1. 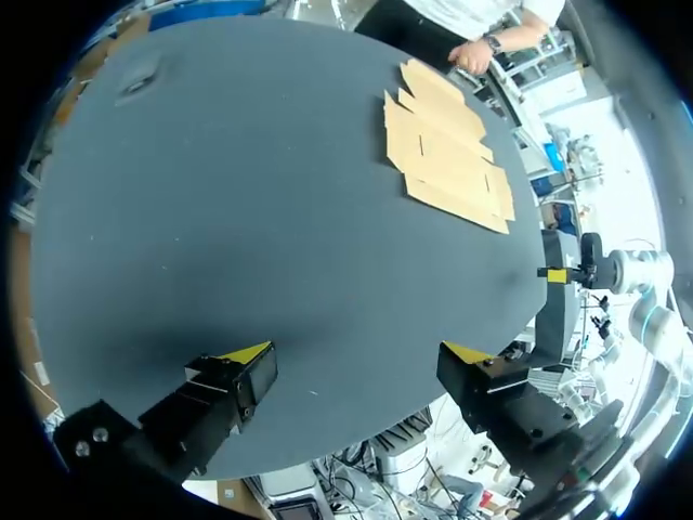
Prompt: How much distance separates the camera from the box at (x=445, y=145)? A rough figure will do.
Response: 34 cm, roughly.

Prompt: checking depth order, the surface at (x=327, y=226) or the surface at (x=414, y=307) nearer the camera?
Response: Looks like the surface at (x=327, y=226).

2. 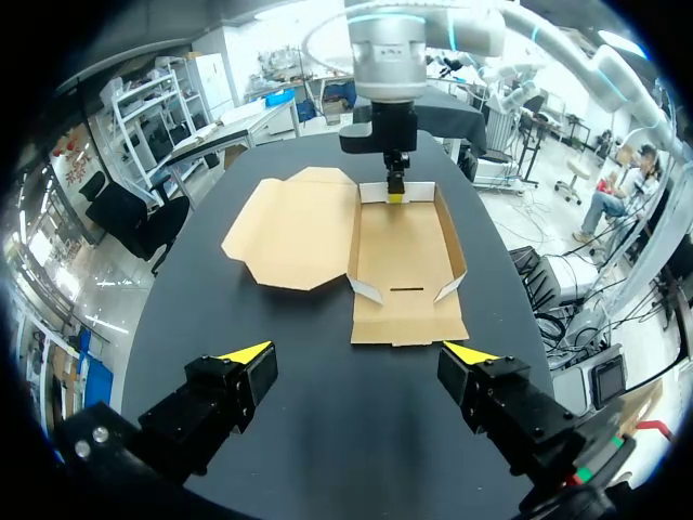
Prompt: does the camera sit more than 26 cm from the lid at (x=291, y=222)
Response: yes

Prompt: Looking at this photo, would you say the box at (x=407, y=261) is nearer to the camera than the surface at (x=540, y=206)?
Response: yes

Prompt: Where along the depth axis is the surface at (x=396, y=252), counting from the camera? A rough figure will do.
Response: Its depth is about 34 cm.

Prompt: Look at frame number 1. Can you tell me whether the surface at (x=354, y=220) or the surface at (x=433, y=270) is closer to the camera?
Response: I'd say the surface at (x=354, y=220).

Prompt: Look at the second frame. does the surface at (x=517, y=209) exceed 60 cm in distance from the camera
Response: yes

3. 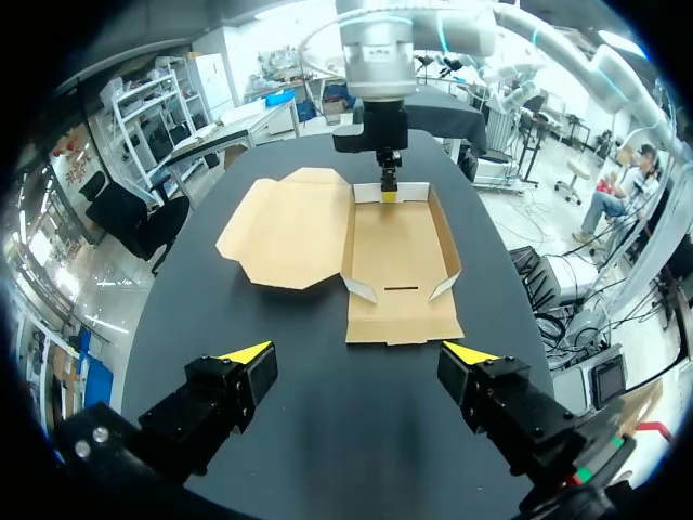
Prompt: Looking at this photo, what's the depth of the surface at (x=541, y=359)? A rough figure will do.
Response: 21 cm or so.

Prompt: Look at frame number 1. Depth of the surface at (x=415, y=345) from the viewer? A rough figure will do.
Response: 26 cm from the camera.

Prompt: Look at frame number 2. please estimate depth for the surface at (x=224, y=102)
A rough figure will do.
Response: Approximately 260 cm.

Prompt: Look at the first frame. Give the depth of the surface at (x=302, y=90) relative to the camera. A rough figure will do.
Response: It's about 22 cm away.

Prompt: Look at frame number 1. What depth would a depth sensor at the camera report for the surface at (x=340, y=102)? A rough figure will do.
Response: Approximately 25 cm.

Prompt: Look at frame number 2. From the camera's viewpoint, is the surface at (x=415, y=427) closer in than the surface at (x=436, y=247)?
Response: yes

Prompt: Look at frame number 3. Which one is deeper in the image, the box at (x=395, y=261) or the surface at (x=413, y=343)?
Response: The box at (x=395, y=261) is further.

